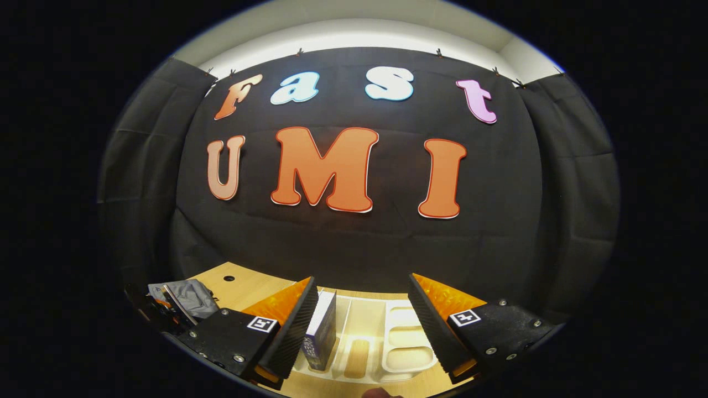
Input: What's the z-distance of the black cloth wall at (354, 237) from the camera (centimeters)? Round it. Leave out the unit.
Output: 59
Input: What is the true 3D distance from the point at (359, 74) to the black cloth wall at (354, 237) (centimeters)? Round it. Leave out the unit.
Output: 69
Input: Depth estimate for the point at (206, 211), please. [centimeters] Round it. Leave out the unit.
Output: 68
Input: How far away does the point at (324, 196) sit from the point where this was shot (centimeters)? Round it. Leave out the unit.
Output: 57
Input: Which is closer to the camera if you compare the point at (211, 249) and the point at (389, 84)?
Output: point at (389, 84)
